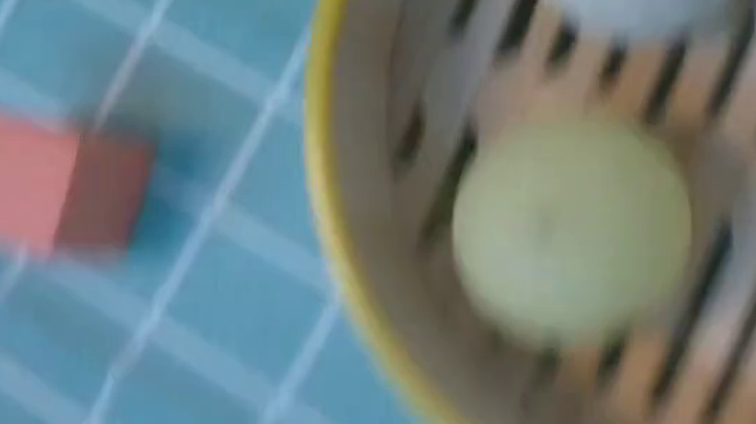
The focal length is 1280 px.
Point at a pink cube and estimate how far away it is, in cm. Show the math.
Position in the image: (54, 181)
Endpoints: (37, 254), (63, 127)
Span in pixels = sqrt((63 - 37)^2 + (254 - 127)^2) = 130 px
Physical span: about 3.6 cm
Depth = focal length * physical span / span in pixels = 1280 * 3.6 / 130 = 35.4 cm
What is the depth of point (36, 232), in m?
0.361
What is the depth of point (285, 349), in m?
0.379
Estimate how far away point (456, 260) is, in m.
0.329
